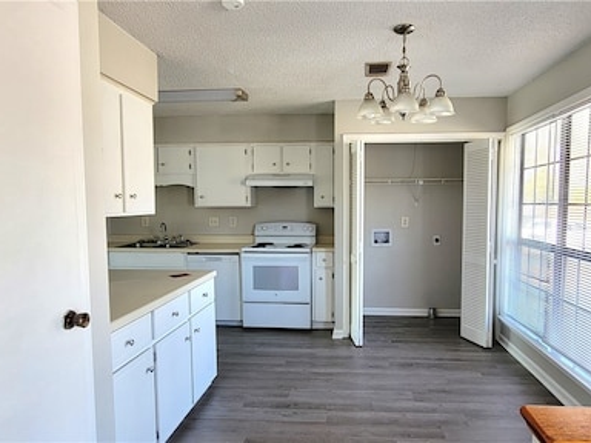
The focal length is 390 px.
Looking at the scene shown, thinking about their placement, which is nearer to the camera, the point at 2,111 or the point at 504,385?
the point at 2,111

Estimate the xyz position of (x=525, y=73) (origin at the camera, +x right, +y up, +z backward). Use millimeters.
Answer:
(1698, 1092, -2704)

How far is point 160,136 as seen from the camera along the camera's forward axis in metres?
4.55

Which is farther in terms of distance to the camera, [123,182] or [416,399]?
[416,399]

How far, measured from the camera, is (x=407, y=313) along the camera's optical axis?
4416 millimetres

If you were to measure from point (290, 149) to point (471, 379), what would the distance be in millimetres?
2788

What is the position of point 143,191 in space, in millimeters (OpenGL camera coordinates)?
(-857, 173, -2289)

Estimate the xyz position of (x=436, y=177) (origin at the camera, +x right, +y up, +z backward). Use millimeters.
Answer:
(1596, 494, -4213)

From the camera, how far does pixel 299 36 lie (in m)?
2.19

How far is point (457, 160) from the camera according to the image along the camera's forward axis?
4167 millimetres

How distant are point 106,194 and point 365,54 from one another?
1.72 m

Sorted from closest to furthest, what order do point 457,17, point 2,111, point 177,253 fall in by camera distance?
point 2,111, point 457,17, point 177,253

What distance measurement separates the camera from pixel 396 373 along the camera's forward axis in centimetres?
298

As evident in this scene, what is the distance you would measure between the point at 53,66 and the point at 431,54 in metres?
2.06

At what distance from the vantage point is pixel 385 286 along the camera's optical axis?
14.6 feet

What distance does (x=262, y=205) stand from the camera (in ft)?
15.0

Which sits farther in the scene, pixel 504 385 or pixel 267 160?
pixel 267 160

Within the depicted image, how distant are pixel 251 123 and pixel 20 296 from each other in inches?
136

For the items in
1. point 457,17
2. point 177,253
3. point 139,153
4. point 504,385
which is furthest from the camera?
point 177,253

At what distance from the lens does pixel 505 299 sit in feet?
11.0

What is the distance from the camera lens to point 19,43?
3.95 feet

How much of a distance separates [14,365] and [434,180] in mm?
3945

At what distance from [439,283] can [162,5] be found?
3.79m
